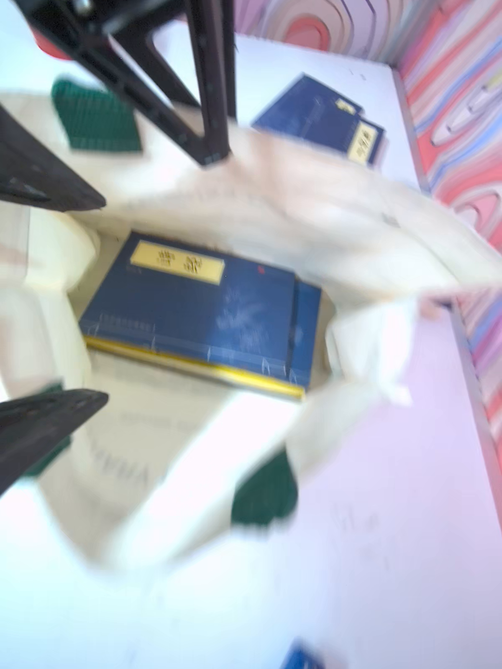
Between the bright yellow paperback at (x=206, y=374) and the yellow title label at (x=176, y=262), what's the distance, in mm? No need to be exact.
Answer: About 124 millimeters apart.
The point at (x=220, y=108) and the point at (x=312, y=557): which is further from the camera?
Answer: Probably the point at (x=312, y=557).
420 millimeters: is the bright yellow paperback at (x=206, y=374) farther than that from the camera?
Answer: No
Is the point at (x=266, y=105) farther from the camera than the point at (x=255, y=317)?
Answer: Yes
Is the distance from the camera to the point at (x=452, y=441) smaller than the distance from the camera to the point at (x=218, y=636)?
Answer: No
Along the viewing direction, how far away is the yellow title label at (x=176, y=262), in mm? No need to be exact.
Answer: Roughly 300 millimeters from the viewpoint.
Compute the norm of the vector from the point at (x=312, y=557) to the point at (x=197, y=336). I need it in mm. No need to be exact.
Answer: It's about 261 millimeters.
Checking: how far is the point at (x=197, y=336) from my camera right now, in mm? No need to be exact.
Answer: Approximately 284 millimeters.
